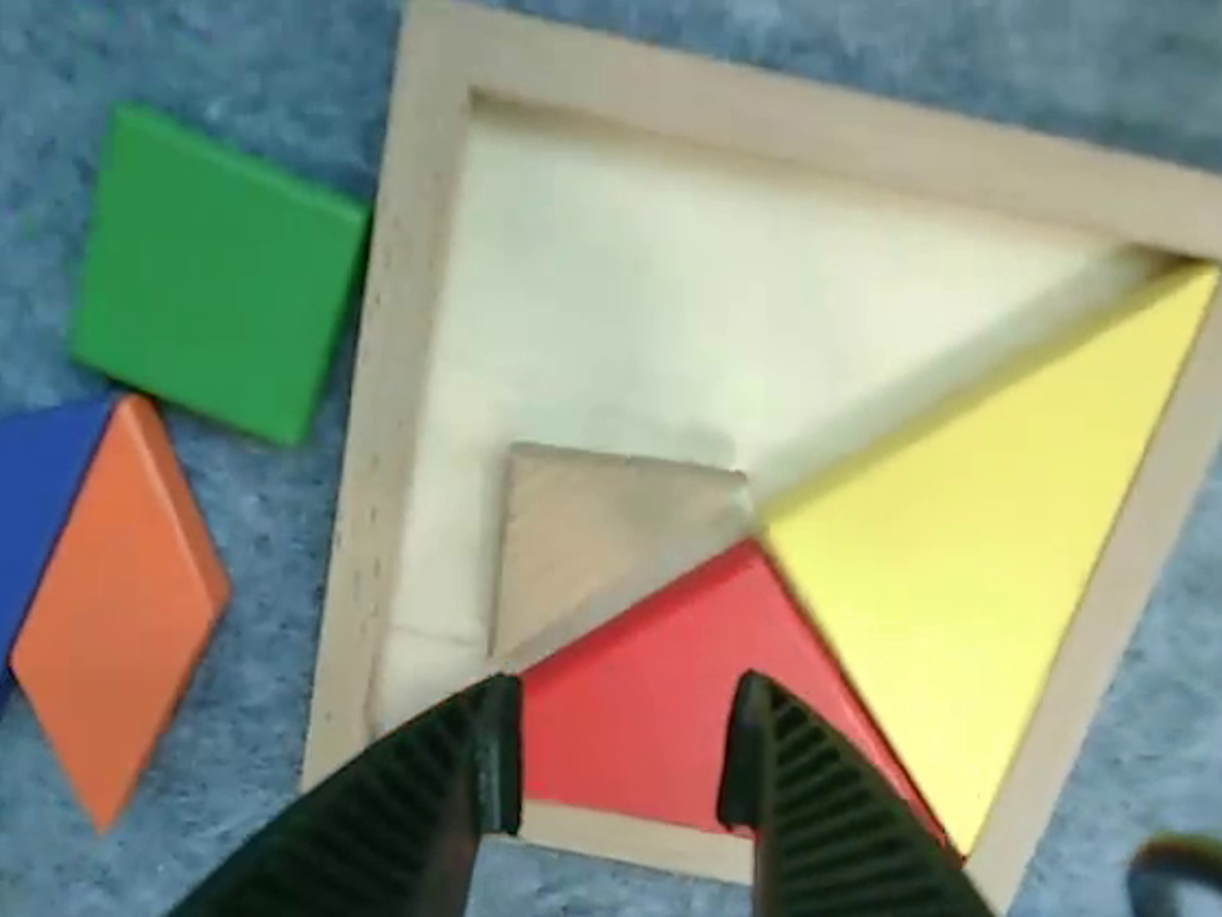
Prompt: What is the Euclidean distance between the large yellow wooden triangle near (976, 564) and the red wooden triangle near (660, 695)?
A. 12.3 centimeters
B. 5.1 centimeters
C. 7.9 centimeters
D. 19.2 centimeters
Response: B

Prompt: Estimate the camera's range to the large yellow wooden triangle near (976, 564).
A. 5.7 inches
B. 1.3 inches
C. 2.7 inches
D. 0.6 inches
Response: A

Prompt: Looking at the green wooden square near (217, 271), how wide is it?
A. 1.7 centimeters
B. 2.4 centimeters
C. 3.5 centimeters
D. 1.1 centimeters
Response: C

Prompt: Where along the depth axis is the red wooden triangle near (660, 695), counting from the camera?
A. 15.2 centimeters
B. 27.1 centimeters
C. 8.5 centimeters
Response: A

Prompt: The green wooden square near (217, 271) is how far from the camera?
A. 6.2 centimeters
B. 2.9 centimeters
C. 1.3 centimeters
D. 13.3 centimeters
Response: D

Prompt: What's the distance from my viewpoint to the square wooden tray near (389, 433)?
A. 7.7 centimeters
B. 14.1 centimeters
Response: B

